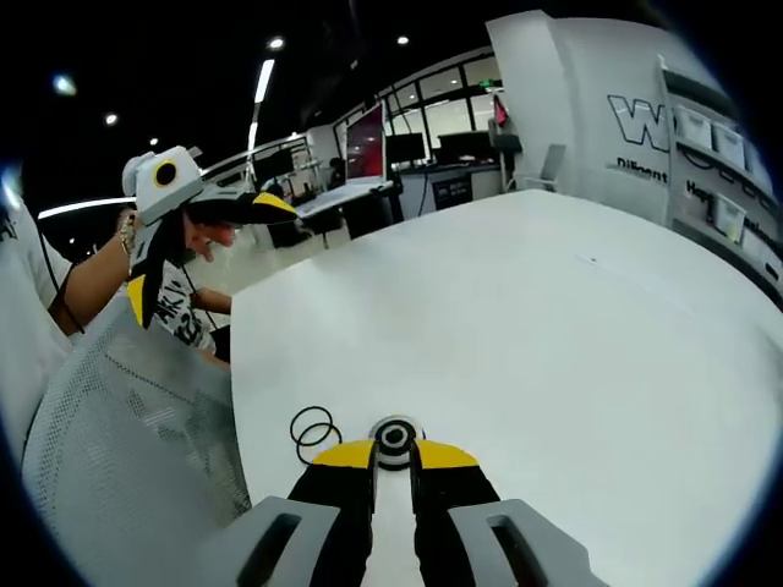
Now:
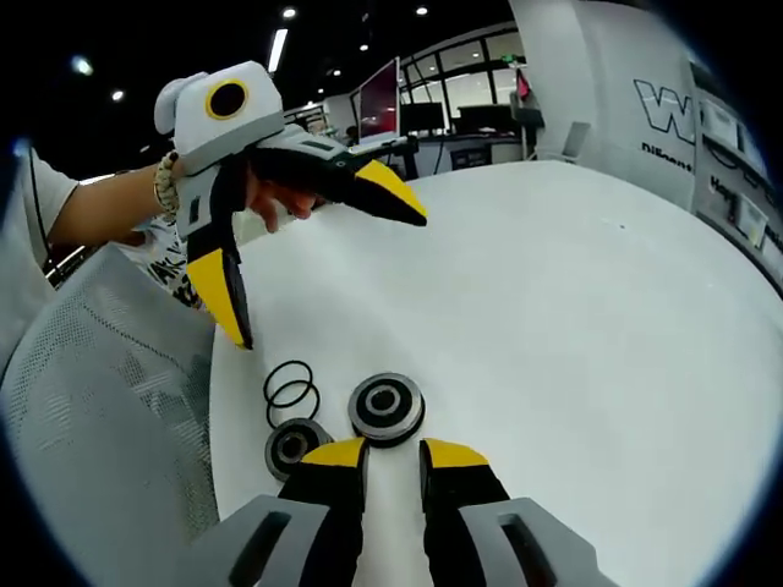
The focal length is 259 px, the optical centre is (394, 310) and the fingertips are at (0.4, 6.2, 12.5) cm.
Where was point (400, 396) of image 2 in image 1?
[407, 433]
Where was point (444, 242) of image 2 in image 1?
[430, 282]
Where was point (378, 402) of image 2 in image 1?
[391, 438]
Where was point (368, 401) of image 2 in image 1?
[384, 437]
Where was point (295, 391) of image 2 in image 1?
[319, 432]
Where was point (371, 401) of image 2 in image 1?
[385, 437]
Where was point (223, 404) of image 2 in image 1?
[254, 444]
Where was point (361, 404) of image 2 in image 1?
[378, 439]
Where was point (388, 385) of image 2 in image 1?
[398, 425]
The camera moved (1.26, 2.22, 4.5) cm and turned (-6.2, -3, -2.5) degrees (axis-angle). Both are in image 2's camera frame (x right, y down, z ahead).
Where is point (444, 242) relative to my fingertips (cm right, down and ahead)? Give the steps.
Match in image 1: (430, 282)
Lens distortion: too large to triangulate
Depth by eye: about 30.7 cm
Right of the camera: about 6.2 cm
Down from the camera: about -8.4 cm
From the fingertips = (right, down, depth) - fingertips = (6.2, -8.4, 30.7) - (0.4, 6.2, 12.5) = (5.8, -14.6, 18.2) cm
Between the fingers? no
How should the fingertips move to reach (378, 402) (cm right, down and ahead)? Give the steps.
Match in image 1: (391, 438)
Lens distortion: small
Without the rotation = (391, 438) rotated by (6.2, 3, 2.5) degrees = (400, 405)
Shift in x = 400 - 378 = 22 px
Pixels from centre = 400 - 394 = 6 px
Depth = (focal length * move right - pixels from centre * move ahead) / shift = (259 * 1.26 - 6 * 4.5) / 22 = (326.34 - 27) / 22 = 299.34 / 22 = 13.6 cm
Right of the camera: about -0.9 cm
Down from the camera: about 5.1 cm
From the fingertips = (right, down, depth) - fingertips = (-0.9, 5.1, 13.6) - (0.4, 6.2, 12.5) = (-1.3, -1.1, 1.1) cm
Between the fingers? maybe
